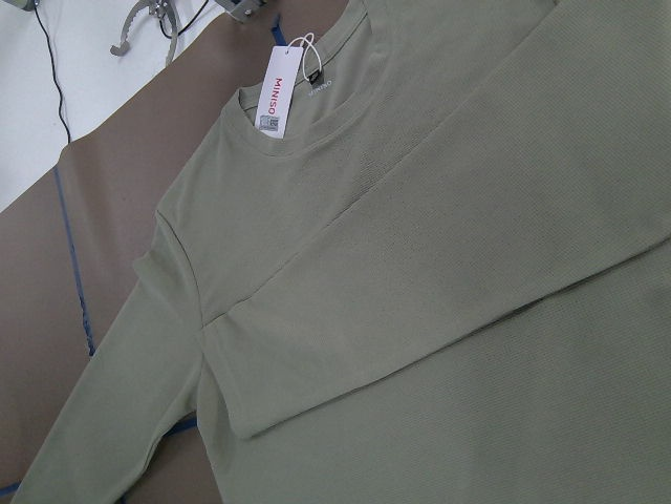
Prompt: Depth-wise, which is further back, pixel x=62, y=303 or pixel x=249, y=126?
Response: pixel x=62, y=303

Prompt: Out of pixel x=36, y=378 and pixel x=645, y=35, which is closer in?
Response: pixel x=645, y=35

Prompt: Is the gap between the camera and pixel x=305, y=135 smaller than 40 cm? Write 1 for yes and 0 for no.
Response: 0

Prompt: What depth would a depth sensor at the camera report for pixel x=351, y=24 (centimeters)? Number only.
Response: 45.4

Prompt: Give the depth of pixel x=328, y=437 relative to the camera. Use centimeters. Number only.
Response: 43.6

